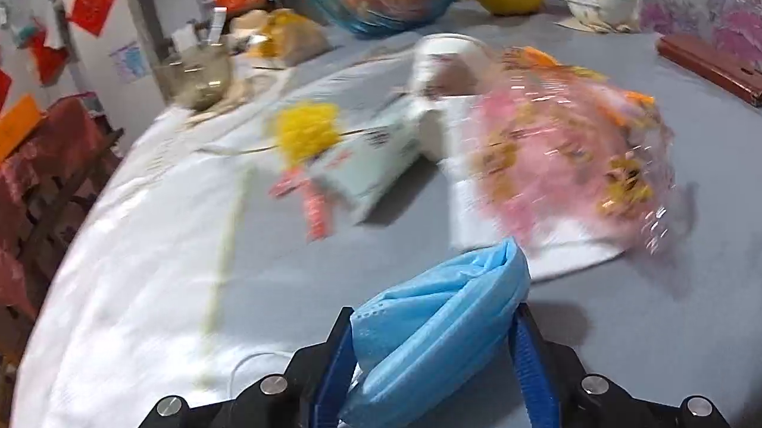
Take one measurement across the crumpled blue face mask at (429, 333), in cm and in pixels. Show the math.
Actual size ≈ 3.6 cm
Edge pixels: (399, 284), (462, 386)
Apparent size = √((462 - 399)² + (386 - 284)²) = 120 px
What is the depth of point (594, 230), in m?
0.150
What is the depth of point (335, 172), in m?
0.179
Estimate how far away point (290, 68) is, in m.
0.433
